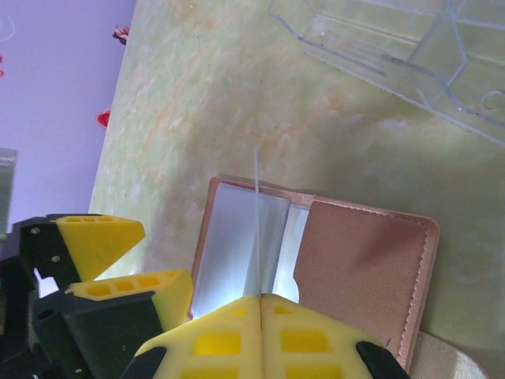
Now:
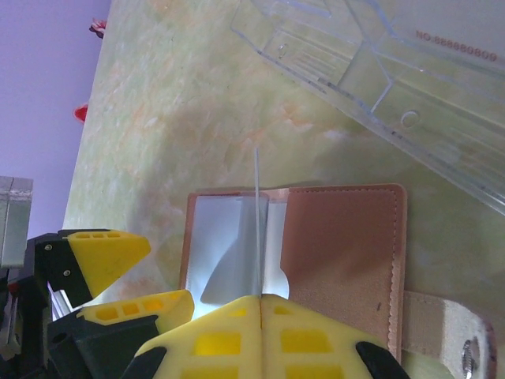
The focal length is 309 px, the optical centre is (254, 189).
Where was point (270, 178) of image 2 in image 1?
[313, 175]
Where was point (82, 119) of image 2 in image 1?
[104, 124]
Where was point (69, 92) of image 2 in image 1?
[92, 98]
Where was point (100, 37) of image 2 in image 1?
[123, 43]
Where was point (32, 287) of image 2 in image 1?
moved
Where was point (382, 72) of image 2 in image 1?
[452, 49]
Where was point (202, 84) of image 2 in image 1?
[231, 80]
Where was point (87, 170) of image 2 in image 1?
[109, 174]
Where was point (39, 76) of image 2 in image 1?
[64, 82]
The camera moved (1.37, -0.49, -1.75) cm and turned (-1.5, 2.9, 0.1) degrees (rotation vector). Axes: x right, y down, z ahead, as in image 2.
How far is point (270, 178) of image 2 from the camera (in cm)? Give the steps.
In image 1: (313, 175)
Lens distortion: small
Corrected for the turn = (313, 175) rotated by (1.5, -2.9, -0.1) degrees = (297, 167)
Parallax in x = 297 − 270 = 27 px
Pixels from centre = 297 − 254 = 43 px
Depth = (focal length × move right − pixels from centre × move ahead) ÷ parallax = (309 × 1.37 − 43 × (-1.75)) ÷ 27 = (423.33 − (-75.25)) ÷ 27 = 498.58 ÷ 27 = 18.5 cm
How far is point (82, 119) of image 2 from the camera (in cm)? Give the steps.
In image 1: (104, 124)
Lens distortion: small
Corrected for the turn = (104, 124) rotated by (1.5, -2.9, -0.1) degrees = (83, 114)
Parallax in y = 114 − 119 = -5 px, too small to triangulate
Depth by eye ≈ 61.5 cm
